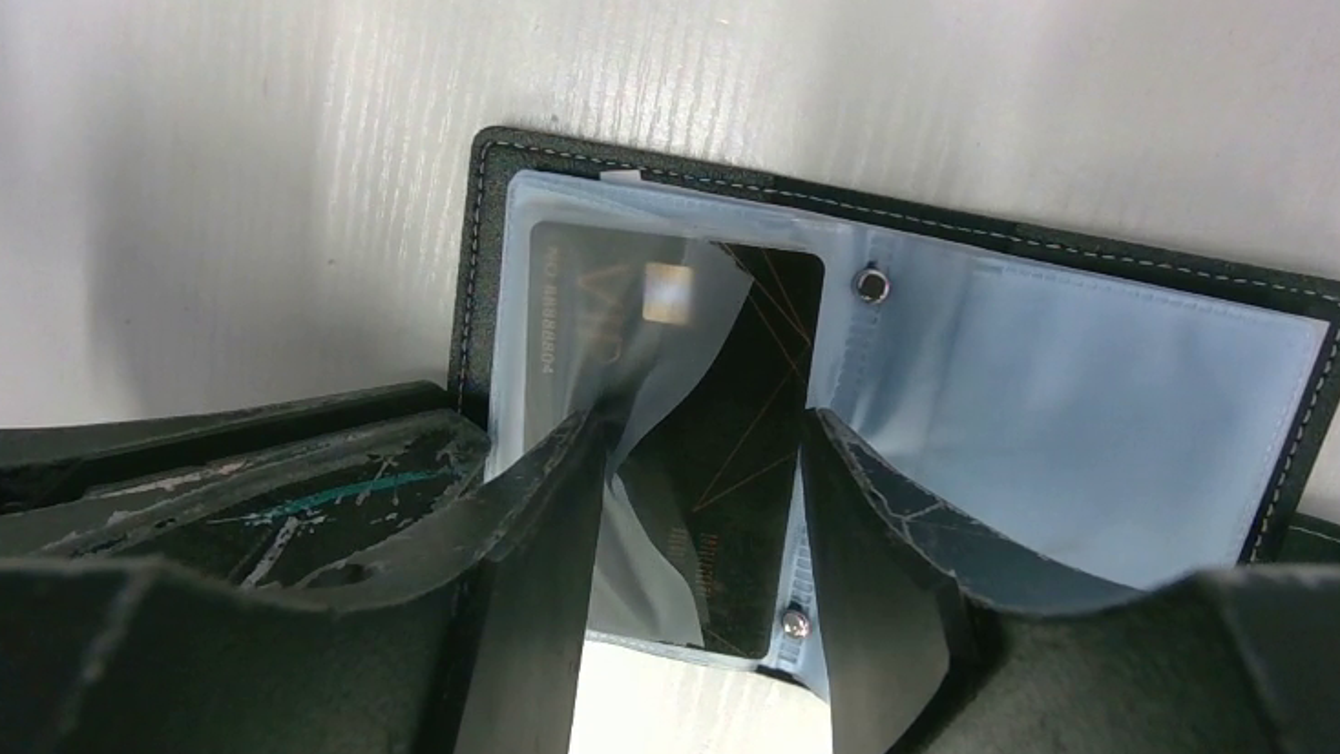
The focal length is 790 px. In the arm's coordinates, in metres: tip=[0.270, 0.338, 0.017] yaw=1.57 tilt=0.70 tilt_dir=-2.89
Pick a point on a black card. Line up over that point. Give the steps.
Black card: at (616, 282)
Where the gripper would land: (697, 423)
Error right in the picture ≈ -0.015 m
Error up in the picture ≈ 0.027 m
Picture right, in the arm's axes = (cos(yaw), sin(yaw)) = (cos(1.57), sin(1.57)) = (0.001, 1.000)
Picture up, in the arm's axes = (-sin(yaw), cos(yaw)) = (-1.000, 0.001)
Move = error right × picture right + error up × picture up = -0.015 × (0.001, 1.000) + 0.027 × (-1.000, 0.001) = (-0.027, -0.015) m
Target = tip + move = (0.270, 0.338) + (-0.027, -0.015) = (0.243, 0.323) m
Distance to move = √((-0.027)² + (-0.015)²) = 0.031 m
Lined up already (within 0.02 m)? 0.031 ≥ 0.02, so no
